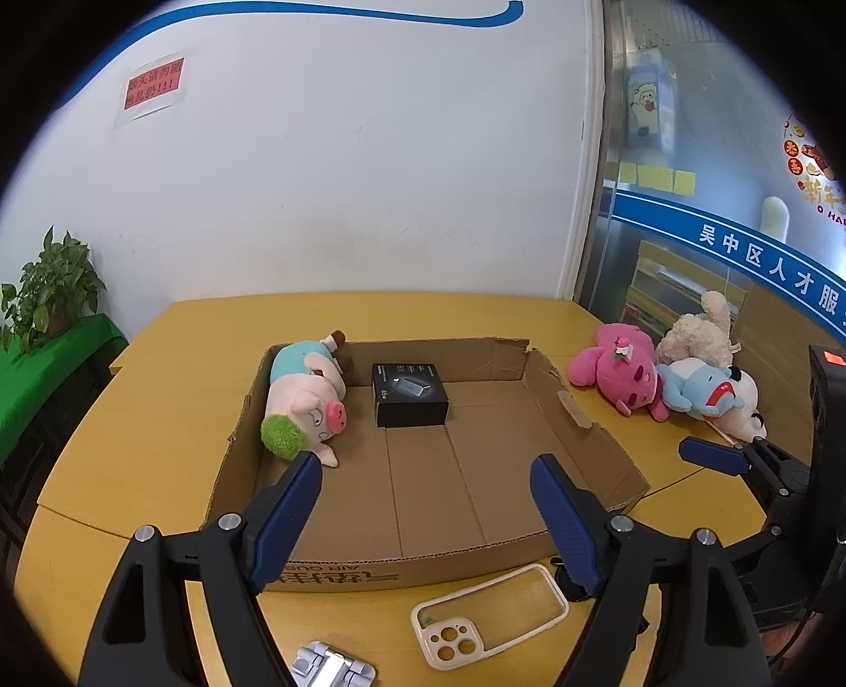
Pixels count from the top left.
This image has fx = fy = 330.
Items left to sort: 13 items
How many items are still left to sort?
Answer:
13 items
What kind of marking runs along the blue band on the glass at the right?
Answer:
White Chinese characters
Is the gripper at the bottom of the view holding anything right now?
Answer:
No, its jaws are open and empty.
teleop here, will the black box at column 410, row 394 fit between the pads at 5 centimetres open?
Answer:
No
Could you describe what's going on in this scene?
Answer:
A shallow cardboard box sits on a yellow table, holding a pig plush and a small black box. A phone case and a silvery folding object lie in front of it, and more stuffed toys are piled to the right. Black robotic grippers with blue pads reach in from the edges, with a white wall, a glass partition and a green plant around the table.
